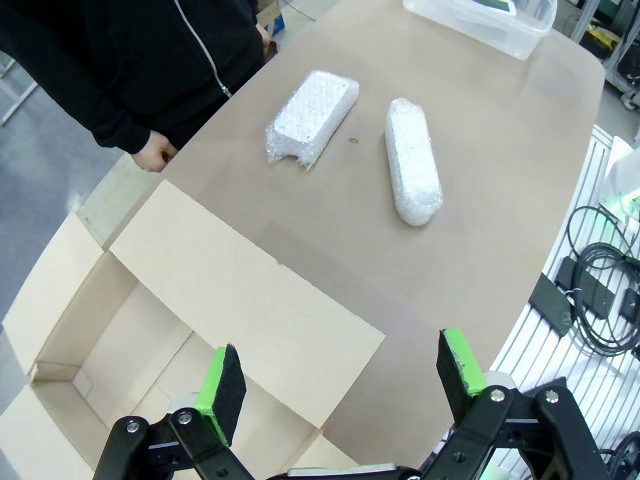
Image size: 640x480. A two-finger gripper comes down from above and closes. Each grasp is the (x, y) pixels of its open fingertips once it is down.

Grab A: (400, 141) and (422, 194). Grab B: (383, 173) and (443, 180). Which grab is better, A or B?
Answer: B

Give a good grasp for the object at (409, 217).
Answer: [[382, 159], [437, 158]]

